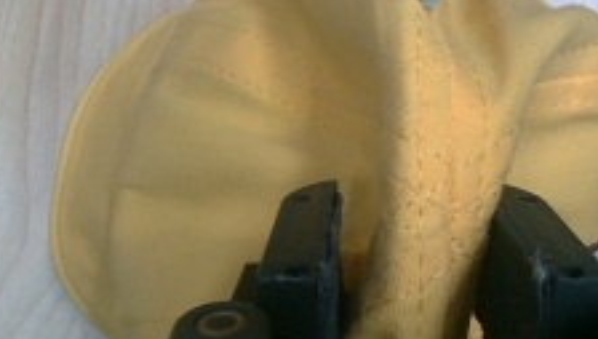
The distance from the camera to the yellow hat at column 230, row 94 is 5.2 in.
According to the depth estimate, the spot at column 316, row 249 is 3.2 in from the camera.
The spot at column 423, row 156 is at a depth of 3.4 in.
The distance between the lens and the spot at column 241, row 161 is 5.3 in.
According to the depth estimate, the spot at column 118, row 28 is 8.9 in from the camera.
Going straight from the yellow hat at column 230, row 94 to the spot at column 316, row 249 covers 2.4 in.
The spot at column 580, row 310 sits 2.8 in from the camera.
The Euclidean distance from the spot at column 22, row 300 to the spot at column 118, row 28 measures 4.2 in.
